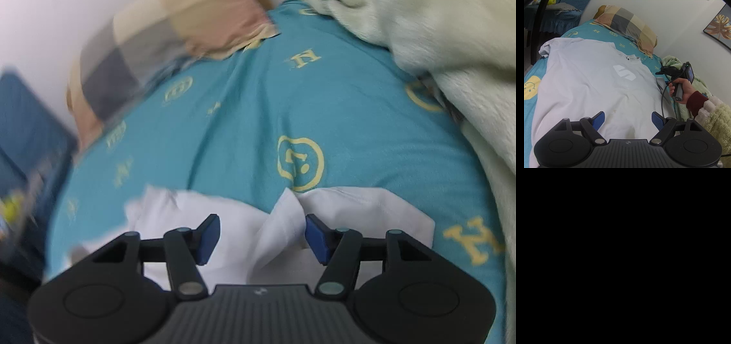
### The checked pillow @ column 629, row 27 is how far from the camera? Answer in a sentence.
In camera coordinates, the checked pillow @ column 629, row 27 has a depth of 31.1 inches.

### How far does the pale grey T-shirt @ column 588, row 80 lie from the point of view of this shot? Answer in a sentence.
In this image, the depth of the pale grey T-shirt @ column 588, row 80 is roughly 9.2 inches.

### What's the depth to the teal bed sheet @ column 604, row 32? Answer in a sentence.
Along the camera's viewing axis, the teal bed sheet @ column 604, row 32 is 22.9 inches out.

